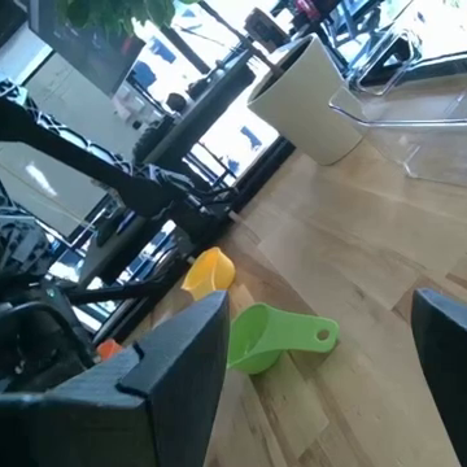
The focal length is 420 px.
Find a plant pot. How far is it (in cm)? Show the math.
Location: (291, 97)
Edges: (287, 137), (340, 77)
Size in the image = √((340 − 287)² + (137 − 77)²) = 80 px
Real size ≈ 10.3 cm
Distance = focal length × real size ÷ size in the image = 420 × 10.3 ÷ 80 = 54.1 cm
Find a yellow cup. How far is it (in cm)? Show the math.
Location: (209, 276)
Edges: (192, 295), (227, 257)
Size in the image = √((227 − 192)² + (295 − 257)²) = 52 px
Real size ≈ 7.1 cm
Distance = focal length × real size ÷ size in the image = 420 × 7.1 ÷ 52 = 57.3 cm
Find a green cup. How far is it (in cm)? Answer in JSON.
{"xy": [270, 330], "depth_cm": 36.7}
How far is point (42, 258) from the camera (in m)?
0.42
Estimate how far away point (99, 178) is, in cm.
64.0
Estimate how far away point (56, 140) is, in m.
0.59
